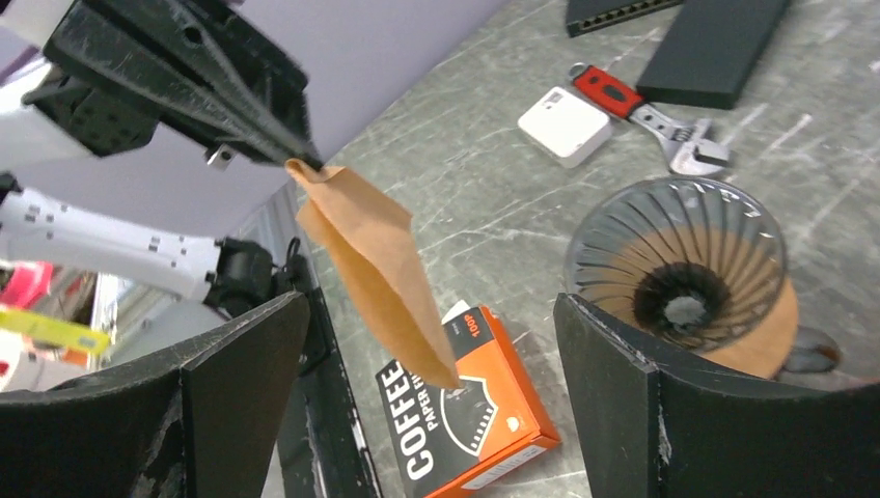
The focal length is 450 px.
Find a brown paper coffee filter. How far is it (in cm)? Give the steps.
Pixel: (353, 220)
Edges: (322, 169), (458, 376)
Apparent span = √((458 − 322)² + (376 − 169)²) = 248 px
Physical span ≈ 11.7 cm
Distance = focal length × physical span / apparent span = 450 × 11.7 / 248 = 21.2 cm
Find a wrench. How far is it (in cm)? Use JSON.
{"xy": [697, 156], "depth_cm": 43.6}
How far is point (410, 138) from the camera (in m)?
0.713
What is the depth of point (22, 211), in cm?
43.0
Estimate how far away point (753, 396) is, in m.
0.060
